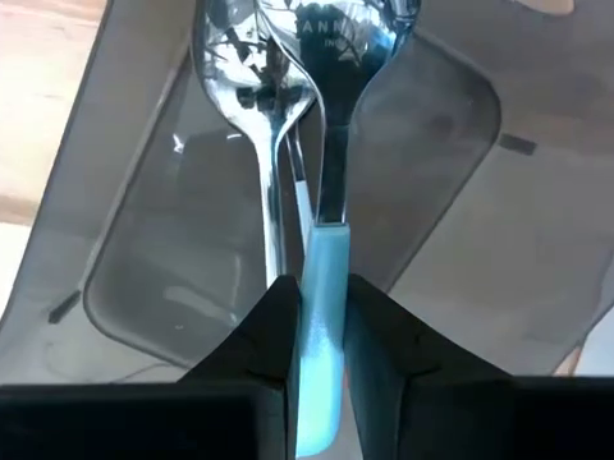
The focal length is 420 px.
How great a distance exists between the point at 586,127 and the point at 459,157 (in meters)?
0.05

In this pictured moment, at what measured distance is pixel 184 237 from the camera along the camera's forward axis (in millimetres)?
179

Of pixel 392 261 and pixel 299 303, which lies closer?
pixel 299 303

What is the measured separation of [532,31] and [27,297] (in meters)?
0.24

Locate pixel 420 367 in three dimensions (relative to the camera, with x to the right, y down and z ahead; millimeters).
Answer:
(17, 20, 62)

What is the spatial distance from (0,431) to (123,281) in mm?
162

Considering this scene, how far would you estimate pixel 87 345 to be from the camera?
194mm

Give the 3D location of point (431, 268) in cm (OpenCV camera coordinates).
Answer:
(5.6, 1.7, 19.1)

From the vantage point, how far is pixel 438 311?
19.8 cm

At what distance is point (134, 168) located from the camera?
0.549 ft

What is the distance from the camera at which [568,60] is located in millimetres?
162

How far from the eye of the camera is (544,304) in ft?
0.66

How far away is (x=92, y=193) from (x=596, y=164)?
0.21m

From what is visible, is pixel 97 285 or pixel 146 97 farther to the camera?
pixel 97 285

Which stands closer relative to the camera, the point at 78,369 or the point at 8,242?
the point at 8,242

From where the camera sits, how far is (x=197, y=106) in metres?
0.16

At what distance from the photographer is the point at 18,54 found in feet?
0.49

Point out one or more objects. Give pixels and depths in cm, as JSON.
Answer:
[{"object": "spoon", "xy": [322, 243], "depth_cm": 9.4}, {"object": "bin", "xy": [136, 243], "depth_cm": 17.8}]
